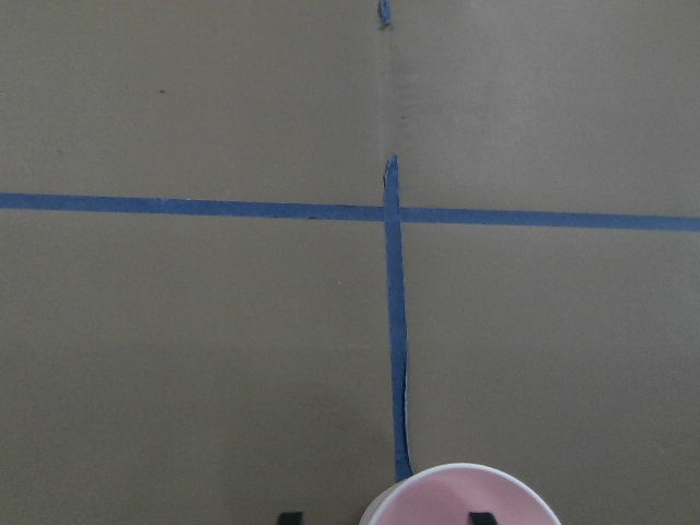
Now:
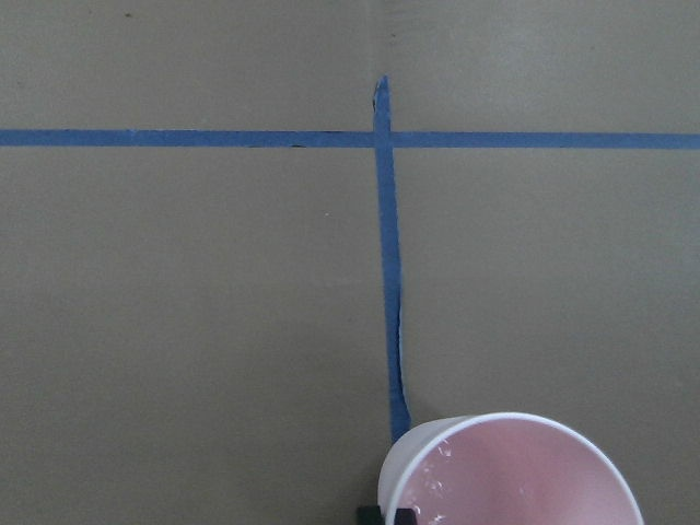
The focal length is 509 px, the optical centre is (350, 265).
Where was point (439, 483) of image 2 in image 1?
out of view
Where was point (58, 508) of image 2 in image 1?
out of view
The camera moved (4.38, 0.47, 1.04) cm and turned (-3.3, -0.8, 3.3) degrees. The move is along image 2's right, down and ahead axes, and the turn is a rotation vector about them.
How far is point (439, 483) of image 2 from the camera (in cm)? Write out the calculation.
Match in image 1: out of view, so can't triangulate
Depth by eye ~ 24.4 cm
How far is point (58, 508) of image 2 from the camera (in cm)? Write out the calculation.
Match in image 1: out of view, so can't triangulate
Depth by eye ~ 23.8 cm
